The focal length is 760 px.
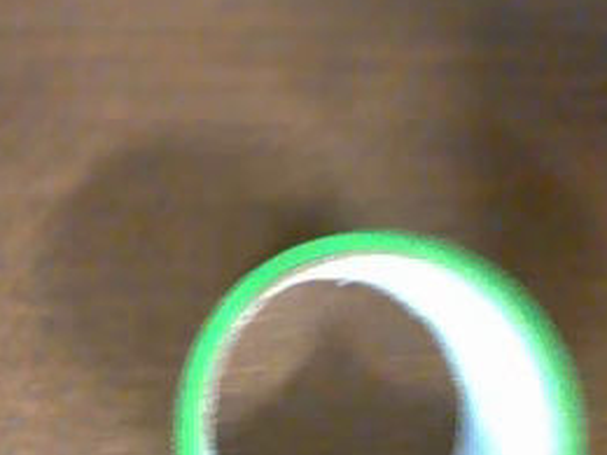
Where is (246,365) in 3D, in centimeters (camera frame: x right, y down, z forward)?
(-1.7, 4.0, 21.8)

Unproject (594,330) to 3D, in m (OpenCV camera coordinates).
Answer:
(0.084, 0.030, 0.234)

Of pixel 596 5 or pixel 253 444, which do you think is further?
pixel 596 5

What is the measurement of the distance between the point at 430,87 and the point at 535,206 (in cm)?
4.8

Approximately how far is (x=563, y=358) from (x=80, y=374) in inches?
5.53

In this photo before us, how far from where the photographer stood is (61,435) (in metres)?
0.207

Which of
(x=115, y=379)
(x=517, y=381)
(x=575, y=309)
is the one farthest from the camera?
(x=575, y=309)

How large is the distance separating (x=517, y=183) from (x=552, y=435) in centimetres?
8.7

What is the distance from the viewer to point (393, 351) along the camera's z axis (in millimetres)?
225

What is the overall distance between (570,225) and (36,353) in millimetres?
162

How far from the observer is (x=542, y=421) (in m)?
0.177

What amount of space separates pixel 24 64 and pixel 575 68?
169 mm

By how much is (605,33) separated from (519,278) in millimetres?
82

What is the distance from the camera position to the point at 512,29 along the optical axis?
245 mm

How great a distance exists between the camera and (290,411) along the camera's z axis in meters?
0.218

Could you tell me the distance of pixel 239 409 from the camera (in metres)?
0.216

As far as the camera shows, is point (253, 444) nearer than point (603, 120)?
Yes

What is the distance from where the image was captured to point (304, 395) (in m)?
0.219

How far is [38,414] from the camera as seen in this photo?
0.207m

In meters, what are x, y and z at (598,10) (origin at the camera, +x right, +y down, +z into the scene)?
(0.091, -0.067, 0.250)

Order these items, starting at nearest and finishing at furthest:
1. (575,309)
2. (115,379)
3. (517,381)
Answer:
(517,381) → (115,379) → (575,309)

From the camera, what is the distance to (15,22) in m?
0.223
